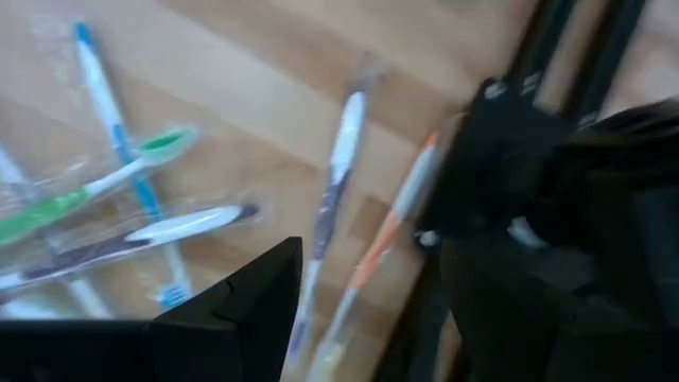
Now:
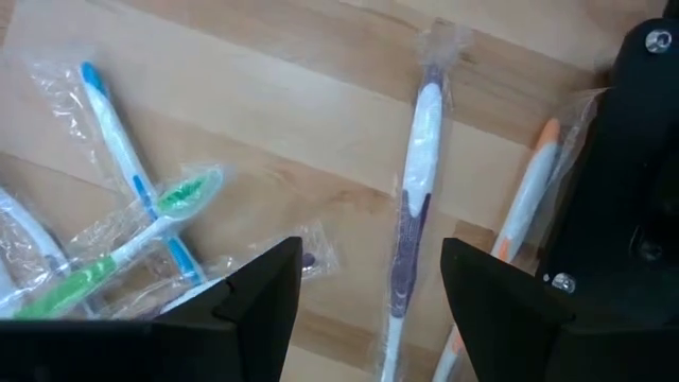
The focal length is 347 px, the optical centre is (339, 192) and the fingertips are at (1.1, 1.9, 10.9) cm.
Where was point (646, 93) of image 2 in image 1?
[486, 122]
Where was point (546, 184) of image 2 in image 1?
[426, 173]
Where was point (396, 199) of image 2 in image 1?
[324, 171]
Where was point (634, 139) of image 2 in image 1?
[478, 149]
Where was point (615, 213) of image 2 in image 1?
[463, 196]
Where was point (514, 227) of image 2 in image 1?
[402, 203]
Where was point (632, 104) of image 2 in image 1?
[479, 127]
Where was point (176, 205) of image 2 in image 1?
[154, 151]
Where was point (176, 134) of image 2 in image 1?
[155, 97]
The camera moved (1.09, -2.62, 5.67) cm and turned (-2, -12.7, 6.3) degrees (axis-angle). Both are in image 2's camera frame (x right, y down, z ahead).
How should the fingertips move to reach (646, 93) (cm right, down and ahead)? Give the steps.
Match in image 1: (486, 122)
Lens distortion: small
Corrected for the turn = (486, 122) rotated by (2, 12.7, -6.3) degrees = (579, 77)
Disparity in x = 579 − 646 = -67 px
Pixels from centre = 579 − 339 = 240 px
Depth = (focal length × move right − pixels from centre × move ahead) ÷ disparity = (347 × 1.09 − 240 × 5.67) ÷ (-67) = (378.23 − 1360.8) ÷ (-67) = -982.57 ÷ (-67) = 14.7 cm
Right of the camera ≈ 13.2 cm
Down from the camera ≈ -4.2 cm
Offset = (right, down, depth) − fingertips = (13.2, -4.2, 14.7) − (1.1, 1.9, 10.9) = (12.1, -6.1, 3.8) cm
Between the fingers? no
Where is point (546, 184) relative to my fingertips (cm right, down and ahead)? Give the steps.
Match in image 1: (426, 173)
Lens distortion: small
Corrected for the turn = (426, 173) rotated by (2, 12.7, -6.3) degrees = (511, 144)
Disparity in y = 144 − 184 = -40 px
Pixels from centre = 144 − 192 = -48 px
Depth = (focal length × move down − pixels from centre × move ahead) ÷ disparity = (347 × (-2.62) − (-48) × 5.67) ÷ (-40) = (-909.14 − (-272.16)) ÷ (-40) = -636.98 ÷ (-40) = 15.9 cm
Right of the camera = (x − centre x) × depth ÷ focal length = (546 − 339) × 15.9 ÷ 347 = 9.5 cm
Down from the camera = (y − centre y) × depth ÷ focal length = (184 − 192) × 15.9 ÷ 347 = -0.4 cm
Offset = (right, down, depth) − fingertips = (9.5, -0.4, 15.9) − (1.1, 1.9, 10.9) = (8.4, -2.3, 5.0) cm
Between the fingers? no
